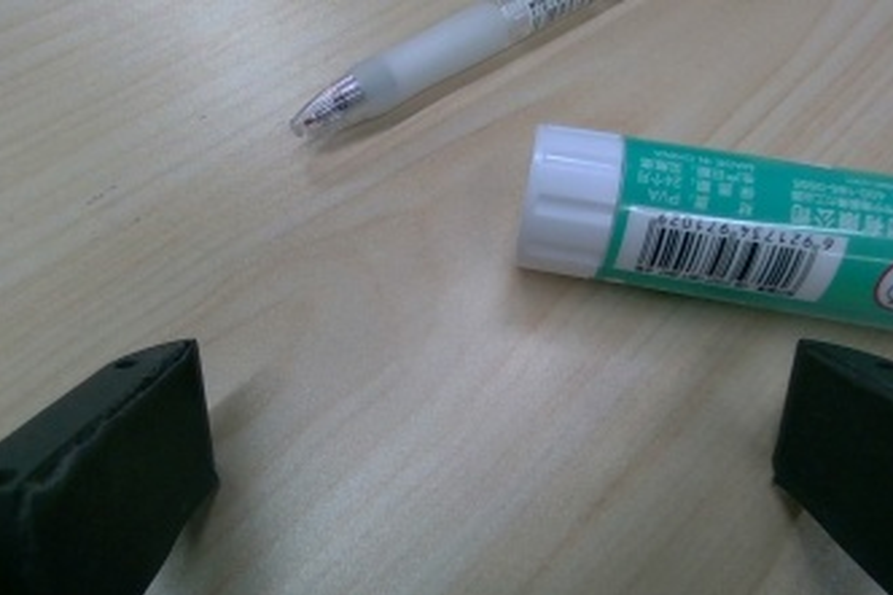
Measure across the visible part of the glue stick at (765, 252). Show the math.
Real span ≈ 2.3 cm
Edges: (757, 306), (781, 162)
Span in the image = sqrt((781 - 757)^2 + (306 - 162)^2) = 146 px
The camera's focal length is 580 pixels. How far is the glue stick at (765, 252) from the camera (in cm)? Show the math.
Distance from the camera = focal length * real span / span in the image = 580 * 2.3 / 146 = 9.1 cm
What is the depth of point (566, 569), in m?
0.089
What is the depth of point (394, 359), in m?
0.104
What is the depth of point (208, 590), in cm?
8.7
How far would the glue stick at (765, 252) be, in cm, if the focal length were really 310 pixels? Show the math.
Distance from the camera = focal length * real span / span in the image = 310 * 2.3 / 146 = 4.9 cm
